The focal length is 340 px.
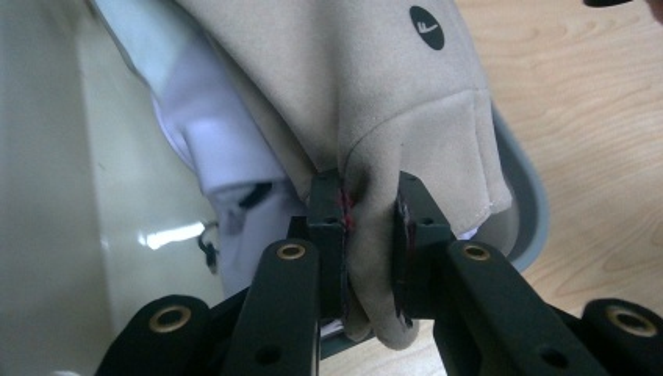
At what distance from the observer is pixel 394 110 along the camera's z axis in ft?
0.31

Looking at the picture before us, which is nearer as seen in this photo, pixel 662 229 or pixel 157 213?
pixel 157 213

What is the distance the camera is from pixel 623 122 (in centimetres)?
31.1

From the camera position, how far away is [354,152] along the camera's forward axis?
3.73 inches

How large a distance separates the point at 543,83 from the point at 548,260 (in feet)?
0.57

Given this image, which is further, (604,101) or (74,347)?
(604,101)

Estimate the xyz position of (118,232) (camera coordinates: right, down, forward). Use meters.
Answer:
(-0.115, 0.024, 0.181)

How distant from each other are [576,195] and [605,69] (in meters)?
0.18

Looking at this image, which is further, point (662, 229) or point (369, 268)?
point (662, 229)

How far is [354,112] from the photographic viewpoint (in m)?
0.10

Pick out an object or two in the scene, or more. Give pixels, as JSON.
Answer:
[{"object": "round black logo", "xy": [427, 28]}]

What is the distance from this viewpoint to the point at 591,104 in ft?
1.03

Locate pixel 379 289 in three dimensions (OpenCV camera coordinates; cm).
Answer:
(1.3, 2.7, 9.2)

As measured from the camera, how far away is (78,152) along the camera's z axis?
0.19m

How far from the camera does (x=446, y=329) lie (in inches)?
2.86

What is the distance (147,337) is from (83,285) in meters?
0.14

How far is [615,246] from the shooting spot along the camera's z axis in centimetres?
24.5

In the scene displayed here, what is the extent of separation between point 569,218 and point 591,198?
33 millimetres
